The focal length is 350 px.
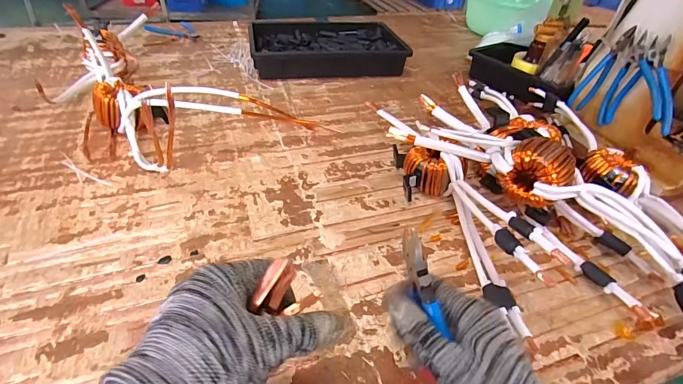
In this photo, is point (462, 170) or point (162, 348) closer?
point (162, 348)

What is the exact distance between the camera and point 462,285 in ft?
1.283

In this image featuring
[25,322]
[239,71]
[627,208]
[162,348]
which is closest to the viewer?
[162,348]

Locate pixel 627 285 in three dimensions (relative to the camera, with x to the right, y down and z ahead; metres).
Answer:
(0.339, 0.111, 0.413)

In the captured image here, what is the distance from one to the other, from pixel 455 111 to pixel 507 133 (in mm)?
228

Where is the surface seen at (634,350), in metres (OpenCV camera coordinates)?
(0.291, 0.157, 0.345)

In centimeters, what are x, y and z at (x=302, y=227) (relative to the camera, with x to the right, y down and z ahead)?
(-5.0, 4.6, 44.5)

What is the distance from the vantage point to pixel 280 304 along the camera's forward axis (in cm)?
21.1

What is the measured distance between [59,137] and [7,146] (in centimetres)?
6.5

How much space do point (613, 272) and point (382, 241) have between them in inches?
11.00

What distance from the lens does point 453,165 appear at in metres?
0.467

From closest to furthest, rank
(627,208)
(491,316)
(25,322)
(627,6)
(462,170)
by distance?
(491,316), (25,322), (627,208), (462,170), (627,6)

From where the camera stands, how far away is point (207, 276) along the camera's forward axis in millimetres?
183

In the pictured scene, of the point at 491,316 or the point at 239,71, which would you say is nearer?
the point at 491,316

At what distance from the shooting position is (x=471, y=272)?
40.6 cm

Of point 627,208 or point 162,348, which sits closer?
point 162,348

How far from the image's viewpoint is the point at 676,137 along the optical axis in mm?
557

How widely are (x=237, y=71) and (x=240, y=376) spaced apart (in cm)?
75.8

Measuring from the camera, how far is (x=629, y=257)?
42.8cm

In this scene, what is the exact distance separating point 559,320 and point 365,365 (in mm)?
216

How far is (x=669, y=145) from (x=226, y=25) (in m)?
1.086

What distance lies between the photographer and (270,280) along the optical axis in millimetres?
203

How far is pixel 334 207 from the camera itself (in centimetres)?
47.8
